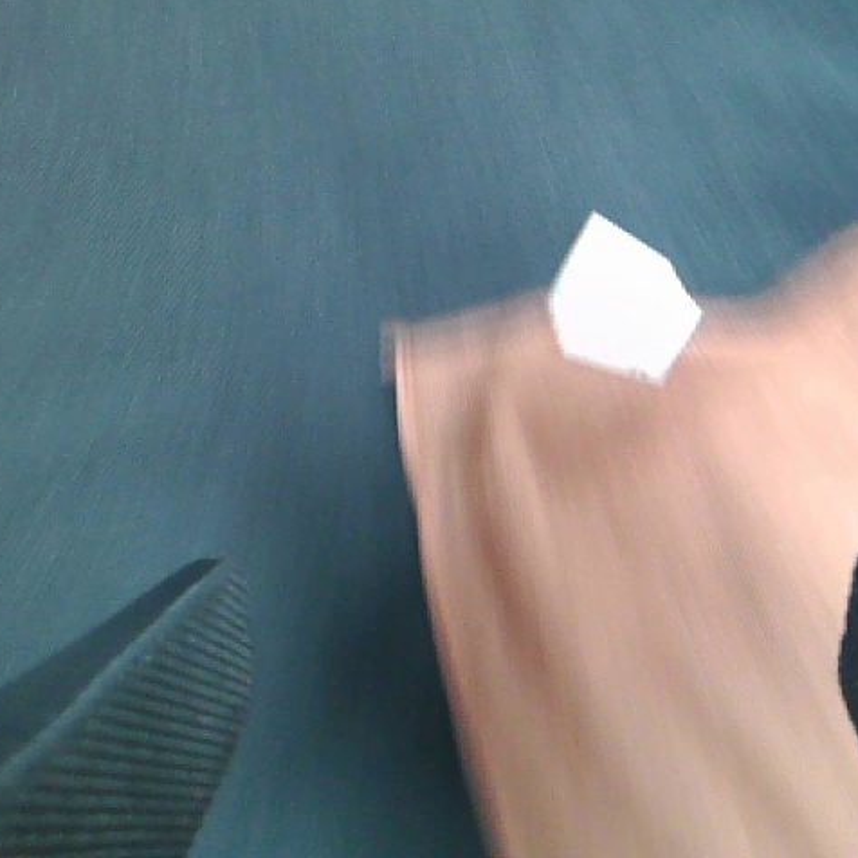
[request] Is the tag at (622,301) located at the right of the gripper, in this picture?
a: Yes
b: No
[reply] a: Yes
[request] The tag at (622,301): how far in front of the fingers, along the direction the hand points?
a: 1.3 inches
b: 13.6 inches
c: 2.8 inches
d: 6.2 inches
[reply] d: 6.2 inches
